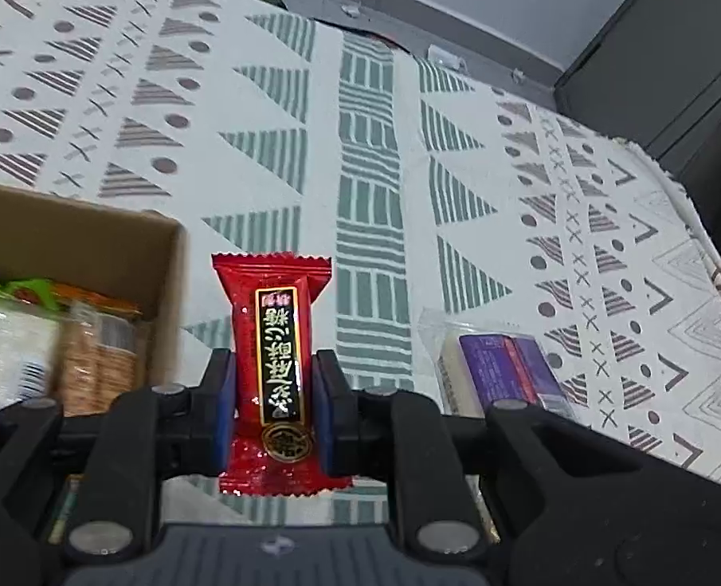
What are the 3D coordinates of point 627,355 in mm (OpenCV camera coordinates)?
(247, 63, 509)

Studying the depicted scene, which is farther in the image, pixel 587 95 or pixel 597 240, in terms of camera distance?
pixel 587 95

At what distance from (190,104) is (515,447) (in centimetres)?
40.8

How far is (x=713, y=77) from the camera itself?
113.4 cm

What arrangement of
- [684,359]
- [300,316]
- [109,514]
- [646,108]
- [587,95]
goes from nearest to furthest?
[109,514]
[300,316]
[684,359]
[646,108]
[587,95]

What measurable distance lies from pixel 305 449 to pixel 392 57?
51.8cm

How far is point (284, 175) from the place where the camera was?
43.8 centimetres

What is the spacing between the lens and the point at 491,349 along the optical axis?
40.4cm

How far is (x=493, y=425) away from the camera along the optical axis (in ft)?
0.325

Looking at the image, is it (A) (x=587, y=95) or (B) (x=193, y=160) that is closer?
(B) (x=193, y=160)

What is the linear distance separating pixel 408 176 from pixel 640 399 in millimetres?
290

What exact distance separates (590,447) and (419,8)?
1603 mm

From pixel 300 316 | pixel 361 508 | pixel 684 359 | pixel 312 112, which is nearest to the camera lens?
pixel 300 316

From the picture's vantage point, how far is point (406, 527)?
68mm

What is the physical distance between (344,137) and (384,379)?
217 mm

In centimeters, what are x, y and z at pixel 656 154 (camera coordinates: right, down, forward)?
(73.7, -31.3, 130.0)

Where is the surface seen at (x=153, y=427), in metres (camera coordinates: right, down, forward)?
(-0.032, 0.022, 0.087)

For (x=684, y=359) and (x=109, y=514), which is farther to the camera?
(x=684, y=359)

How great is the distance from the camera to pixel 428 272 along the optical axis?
45.1 centimetres

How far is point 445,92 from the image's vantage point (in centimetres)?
58.2

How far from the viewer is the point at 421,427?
9.5 centimetres

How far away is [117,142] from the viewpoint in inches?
14.99

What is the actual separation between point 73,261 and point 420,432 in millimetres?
230
